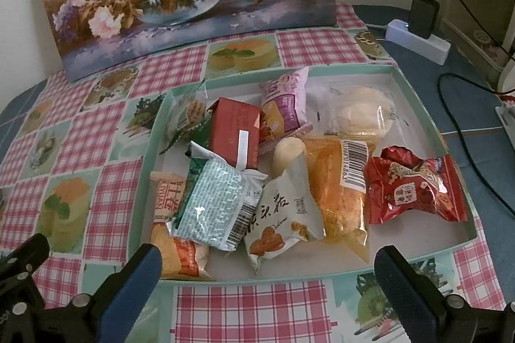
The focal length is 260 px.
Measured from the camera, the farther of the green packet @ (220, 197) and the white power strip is the white power strip.
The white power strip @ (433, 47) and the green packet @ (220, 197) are 16 inches apart.
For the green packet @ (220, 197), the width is 2 inches.
